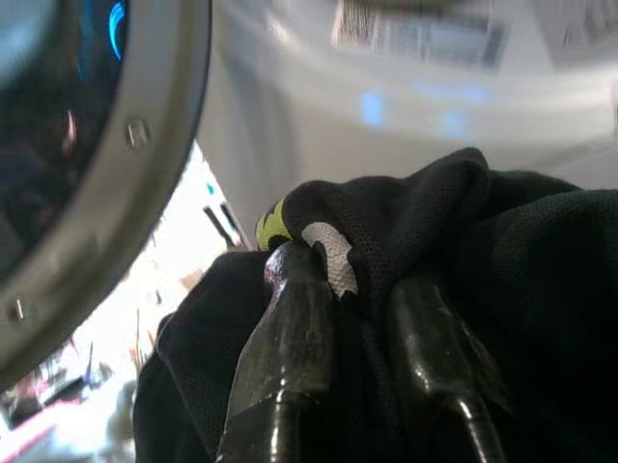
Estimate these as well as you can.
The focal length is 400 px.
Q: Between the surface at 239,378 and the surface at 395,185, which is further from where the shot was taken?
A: surface at 395,185
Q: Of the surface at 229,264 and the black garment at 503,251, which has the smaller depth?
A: black garment at 503,251
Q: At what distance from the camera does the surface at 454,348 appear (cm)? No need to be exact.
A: 7
